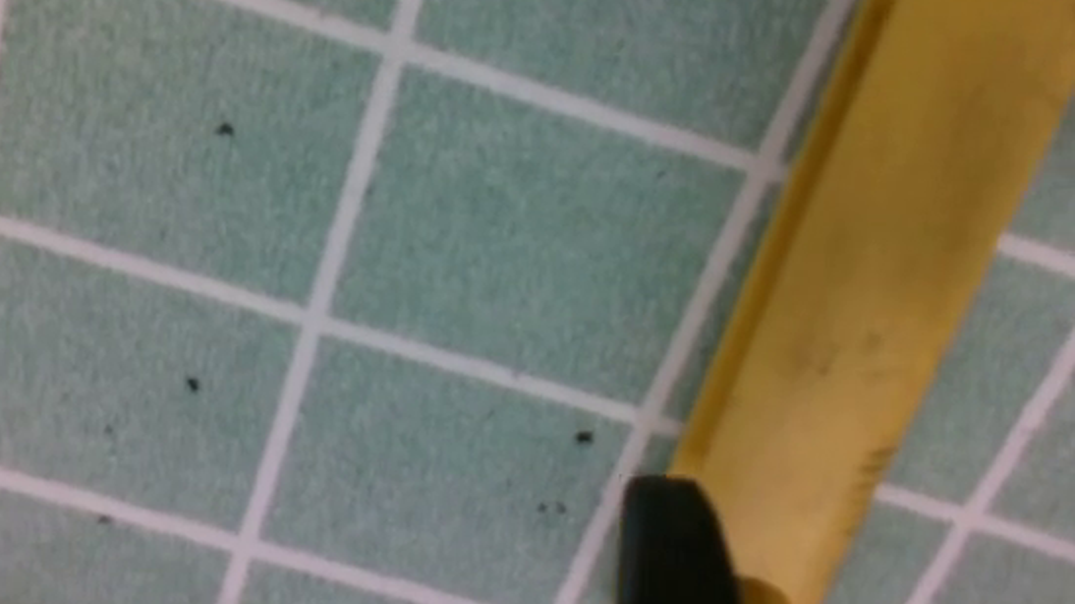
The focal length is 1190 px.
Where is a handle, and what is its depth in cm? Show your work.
Location: (889, 262)
Edge pixels: (802, 157), (995, 247)
Apparent span = sqrt((995 - 802)^2 + (247 - 157)^2) = 213 px
True span: about 2.5 cm
Distance = focal length * true span / apparent span = 1190 * 2.5 / 213 = 14.0 cm
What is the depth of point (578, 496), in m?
0.172
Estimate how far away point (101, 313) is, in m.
0.163
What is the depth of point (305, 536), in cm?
17.7
